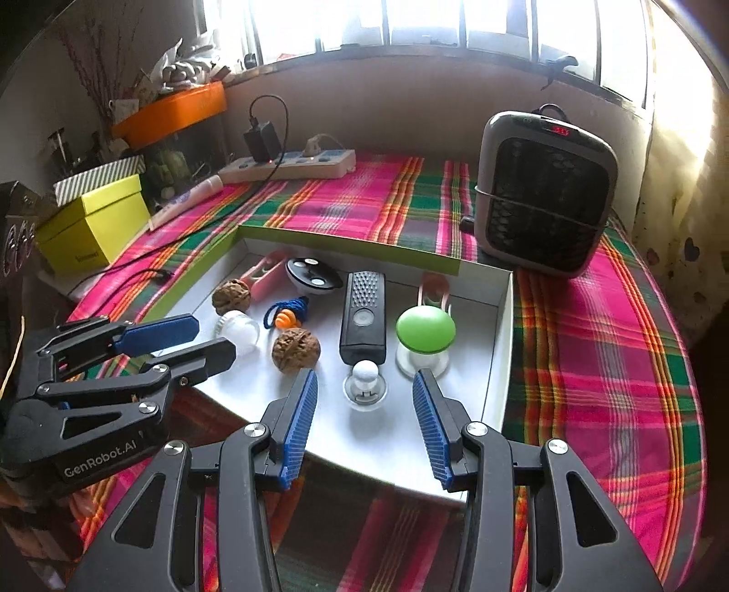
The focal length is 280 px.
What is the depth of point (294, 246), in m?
0.233
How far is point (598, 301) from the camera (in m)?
0.191
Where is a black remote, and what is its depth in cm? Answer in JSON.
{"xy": [363, 340], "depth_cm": 15.9}
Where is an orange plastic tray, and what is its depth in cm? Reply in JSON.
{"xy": [176, 112], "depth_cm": 33.9}
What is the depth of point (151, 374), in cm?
9.1
